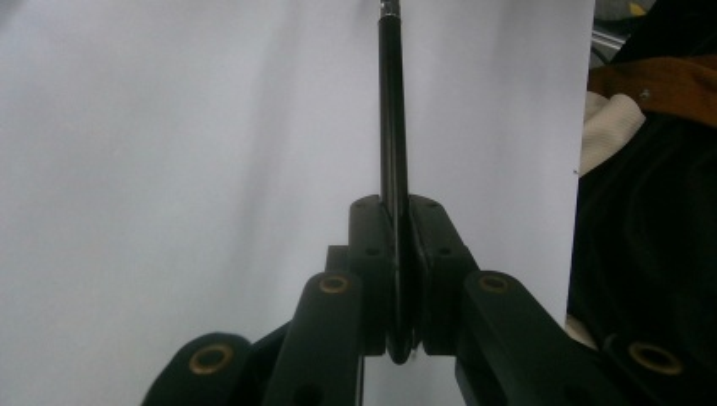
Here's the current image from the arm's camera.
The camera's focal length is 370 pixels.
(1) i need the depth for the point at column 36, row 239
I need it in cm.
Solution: About 14.8 cm.
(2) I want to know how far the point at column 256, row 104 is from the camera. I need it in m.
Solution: About 0.183 m.
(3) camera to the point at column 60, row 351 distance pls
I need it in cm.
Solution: About 13.7 cm.
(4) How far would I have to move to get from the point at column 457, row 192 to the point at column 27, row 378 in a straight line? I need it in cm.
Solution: About 19.1 cm.
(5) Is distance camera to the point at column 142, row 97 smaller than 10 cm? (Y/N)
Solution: N.
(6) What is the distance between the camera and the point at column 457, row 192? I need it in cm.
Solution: About 18.3 cm.
